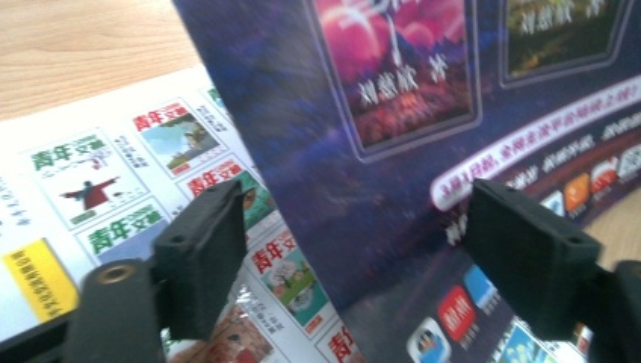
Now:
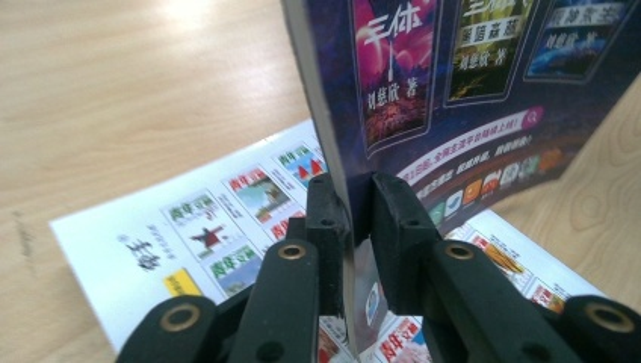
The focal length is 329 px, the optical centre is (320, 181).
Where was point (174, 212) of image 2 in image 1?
[40, 158]
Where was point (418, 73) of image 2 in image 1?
moved
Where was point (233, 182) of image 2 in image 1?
[140, 120]
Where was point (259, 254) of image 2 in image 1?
[167, 218]
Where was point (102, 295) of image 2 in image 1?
out of view
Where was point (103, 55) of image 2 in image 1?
out of view
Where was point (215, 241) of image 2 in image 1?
[101, 199]
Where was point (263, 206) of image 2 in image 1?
[180, 152]
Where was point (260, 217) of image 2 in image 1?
[174, 166]
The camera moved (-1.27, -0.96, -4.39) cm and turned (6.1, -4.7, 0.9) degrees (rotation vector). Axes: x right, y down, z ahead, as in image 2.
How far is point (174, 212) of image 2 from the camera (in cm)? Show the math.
Match in image 1: (40, 158)
Lens distortion: small
Without the rotation = (40, 158) rotated by (-6.1, 4.7, -0.9) degrees = (84, 197)
Parallax in x = 84 - 174 = -90 px
Pixels from centre = 84 - 320 = -236 px
Depth = (focal length · move right - pixels from centre · move ahead) / parallax = (329 · (-1.27) - (-236) · (-4.39)) / (-90) = (-417.83 - 1036.04) / (-90) = -1453.87 / (-90) = 16.2 cm
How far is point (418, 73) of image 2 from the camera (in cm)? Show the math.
Match in image 1: it moved, so can't triangulate
Depth by eye ≈ 9.3 cm
